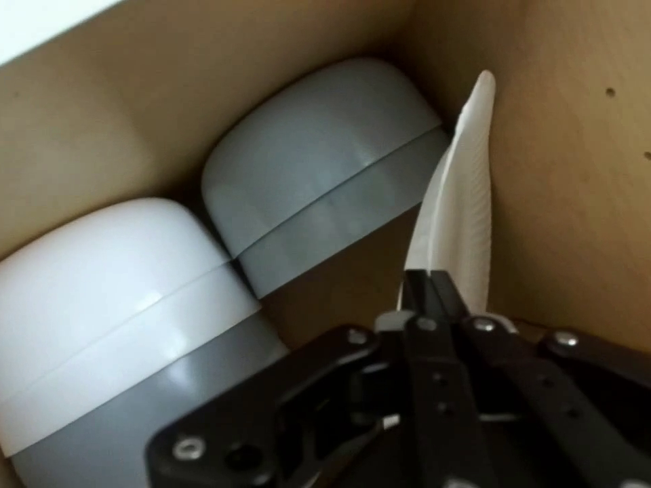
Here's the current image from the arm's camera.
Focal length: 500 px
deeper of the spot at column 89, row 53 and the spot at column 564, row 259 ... The spot at column 564, row 259.
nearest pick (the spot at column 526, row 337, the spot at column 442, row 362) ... The spot at column 442, row 362.
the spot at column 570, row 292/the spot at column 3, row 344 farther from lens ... The spot at column 570, row 292.
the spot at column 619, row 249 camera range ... 250 millimeters.
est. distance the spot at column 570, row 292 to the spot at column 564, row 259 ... 30 millimeters.
